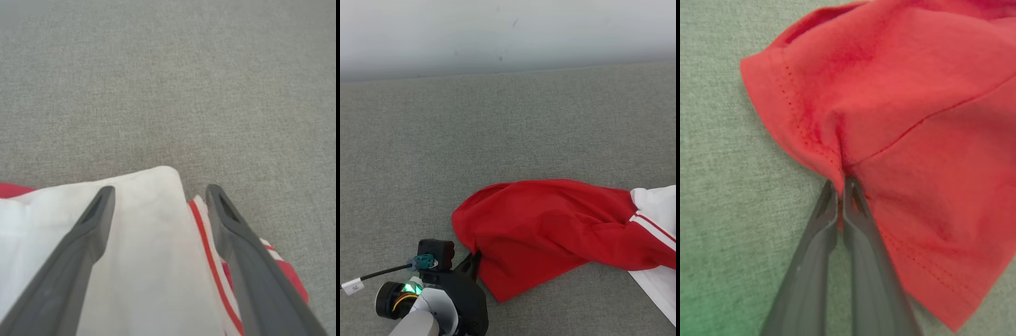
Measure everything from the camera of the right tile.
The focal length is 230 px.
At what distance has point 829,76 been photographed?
0.096 meters

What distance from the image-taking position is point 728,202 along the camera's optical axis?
3.28 inches

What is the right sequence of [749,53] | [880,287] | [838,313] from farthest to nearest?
[749,53]
[838,313]
[880,287]

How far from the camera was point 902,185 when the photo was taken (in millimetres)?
93

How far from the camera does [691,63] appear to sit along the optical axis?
3.77 inches

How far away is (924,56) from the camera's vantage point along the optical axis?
0.302 feet

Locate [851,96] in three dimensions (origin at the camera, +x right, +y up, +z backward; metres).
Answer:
(0.002, 0.028, -0.091)

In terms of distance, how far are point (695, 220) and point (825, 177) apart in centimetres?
5.1

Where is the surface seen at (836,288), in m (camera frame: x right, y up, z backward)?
(-0.005, -0.048, -0.088)

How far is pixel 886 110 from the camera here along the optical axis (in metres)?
0.086

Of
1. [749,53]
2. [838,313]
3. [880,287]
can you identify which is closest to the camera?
[880,287]

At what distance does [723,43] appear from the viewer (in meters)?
0.105

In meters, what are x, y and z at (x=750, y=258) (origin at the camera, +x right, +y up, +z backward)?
(-0.036, -0.033, -0.080)

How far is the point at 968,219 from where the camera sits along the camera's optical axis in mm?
103

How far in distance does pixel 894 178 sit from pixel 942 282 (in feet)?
0.167

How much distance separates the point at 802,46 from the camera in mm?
91

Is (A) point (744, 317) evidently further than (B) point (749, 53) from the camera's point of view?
No

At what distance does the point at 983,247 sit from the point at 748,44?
0.149 metres

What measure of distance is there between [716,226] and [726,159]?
0.026 metres

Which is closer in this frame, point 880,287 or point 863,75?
point 880,287

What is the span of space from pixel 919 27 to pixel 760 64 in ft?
0.222

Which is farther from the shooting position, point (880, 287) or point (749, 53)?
point (749, 53)
